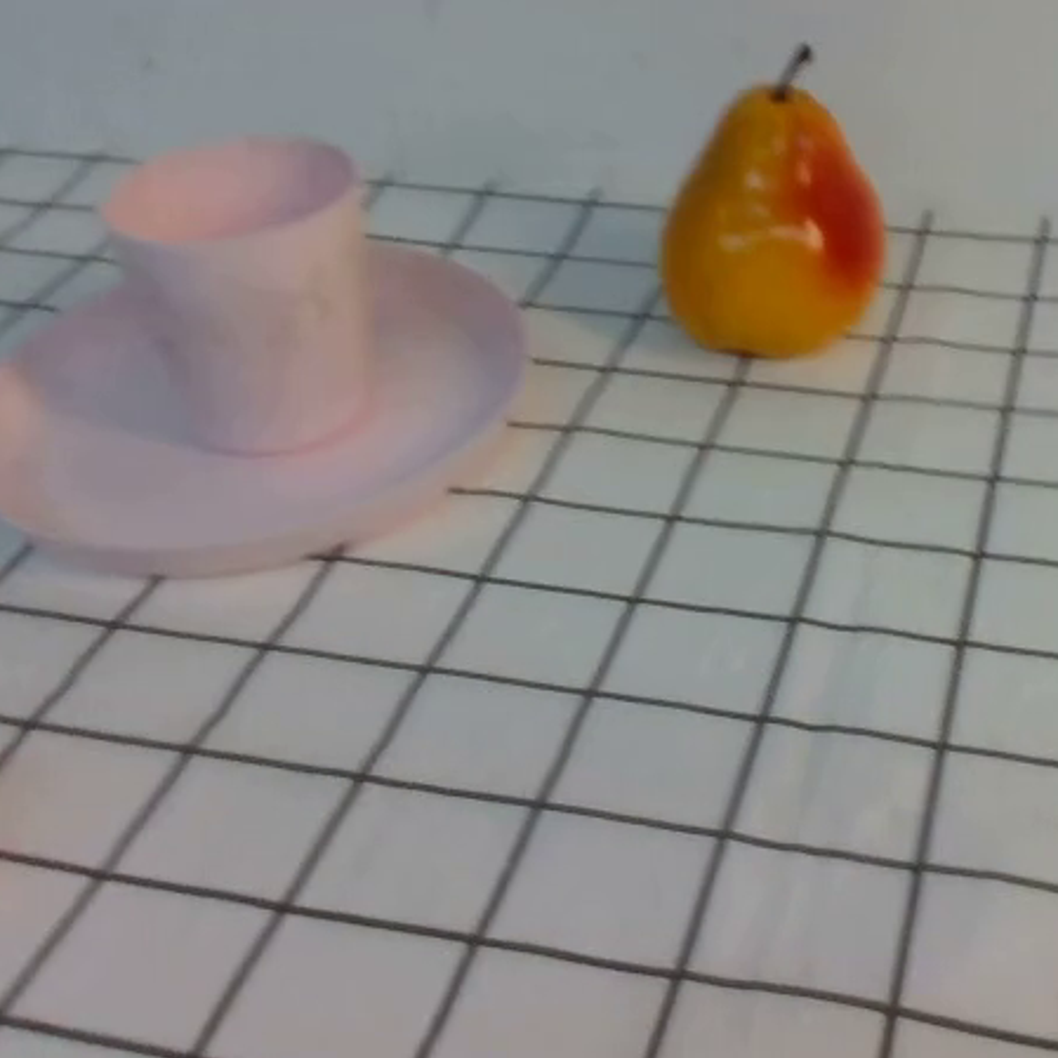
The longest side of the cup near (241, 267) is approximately 10 centimetres.
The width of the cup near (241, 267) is 6 centimetres.
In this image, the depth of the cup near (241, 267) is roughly 41 centimetres.
